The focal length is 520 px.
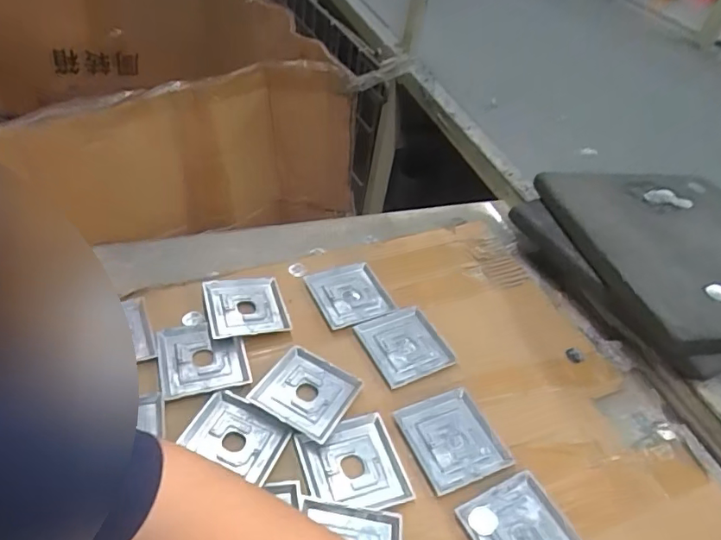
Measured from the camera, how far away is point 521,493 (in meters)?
0.493

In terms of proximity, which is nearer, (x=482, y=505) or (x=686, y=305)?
(x=482, y=505)

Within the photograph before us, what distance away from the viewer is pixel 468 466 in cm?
50.5

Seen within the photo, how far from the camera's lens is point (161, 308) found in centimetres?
60.3

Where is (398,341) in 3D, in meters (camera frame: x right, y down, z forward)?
(0.042, 0.082, 0.597)

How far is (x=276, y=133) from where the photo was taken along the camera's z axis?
0.814 m

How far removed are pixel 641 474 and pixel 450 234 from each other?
360 millimetres

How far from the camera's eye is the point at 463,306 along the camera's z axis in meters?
0.654

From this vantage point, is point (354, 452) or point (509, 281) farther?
point (509, 281)

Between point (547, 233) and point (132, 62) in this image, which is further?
point (132, 62)

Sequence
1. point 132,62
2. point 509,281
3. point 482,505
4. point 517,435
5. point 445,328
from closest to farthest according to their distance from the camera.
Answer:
point 482,505, point 517,435, point 445,328, point 509,281, point 132,62

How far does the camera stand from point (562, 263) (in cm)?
66.4

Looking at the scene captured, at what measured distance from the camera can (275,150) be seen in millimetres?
836

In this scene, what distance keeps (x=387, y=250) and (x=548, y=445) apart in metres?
0.309

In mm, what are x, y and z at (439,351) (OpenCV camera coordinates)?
(88, 93, 598)

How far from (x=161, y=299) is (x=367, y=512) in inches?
13.43

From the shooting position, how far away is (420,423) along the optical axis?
52.6 centimetres

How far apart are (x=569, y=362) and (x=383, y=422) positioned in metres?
0.239

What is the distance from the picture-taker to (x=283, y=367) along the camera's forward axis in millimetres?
553

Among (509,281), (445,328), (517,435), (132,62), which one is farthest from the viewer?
(132,62)

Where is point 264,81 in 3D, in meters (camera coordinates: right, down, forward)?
(-0.142, -0.277, 0.747)

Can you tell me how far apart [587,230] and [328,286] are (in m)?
0.318

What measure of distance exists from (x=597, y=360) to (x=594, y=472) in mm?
141
